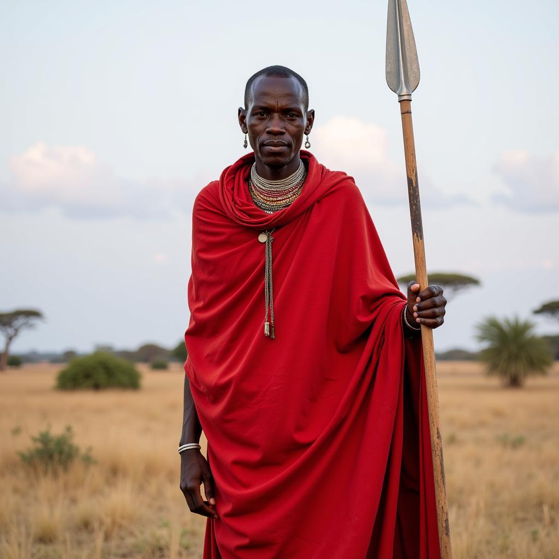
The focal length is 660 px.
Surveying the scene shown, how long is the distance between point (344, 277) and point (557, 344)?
61810 mm

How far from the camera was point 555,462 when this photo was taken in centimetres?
874

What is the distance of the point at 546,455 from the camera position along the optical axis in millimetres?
8867

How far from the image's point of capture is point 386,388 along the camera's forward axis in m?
2.83

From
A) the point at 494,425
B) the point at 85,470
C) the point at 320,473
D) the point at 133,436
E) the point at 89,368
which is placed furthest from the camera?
the point at 89,368

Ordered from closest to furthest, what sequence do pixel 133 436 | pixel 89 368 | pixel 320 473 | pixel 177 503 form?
pixel 320 473
pixel 177 503
pixel 133 436
pixel 89 368

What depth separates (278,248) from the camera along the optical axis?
10.0 ft

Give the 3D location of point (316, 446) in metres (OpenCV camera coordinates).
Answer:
(0.16, 0.71, 2.80)

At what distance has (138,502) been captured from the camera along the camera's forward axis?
252 inches

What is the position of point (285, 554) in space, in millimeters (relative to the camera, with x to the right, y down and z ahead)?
(27, 1189, 2828)

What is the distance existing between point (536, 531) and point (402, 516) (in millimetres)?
2889

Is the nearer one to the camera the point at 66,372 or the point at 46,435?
the point at 46,435

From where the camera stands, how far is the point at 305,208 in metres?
3.03

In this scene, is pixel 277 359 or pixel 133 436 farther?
pixel 133 436

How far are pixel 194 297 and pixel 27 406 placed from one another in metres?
14.1

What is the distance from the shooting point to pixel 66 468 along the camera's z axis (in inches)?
315

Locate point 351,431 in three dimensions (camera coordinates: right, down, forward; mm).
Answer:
(319, 671, 2891)

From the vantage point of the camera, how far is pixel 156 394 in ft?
70.0

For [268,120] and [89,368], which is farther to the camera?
[89,368]

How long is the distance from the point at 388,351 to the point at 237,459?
32.8 inches

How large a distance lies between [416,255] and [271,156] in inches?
33.7

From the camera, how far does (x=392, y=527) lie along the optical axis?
2787 mm

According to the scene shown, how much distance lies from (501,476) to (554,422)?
6.48 m
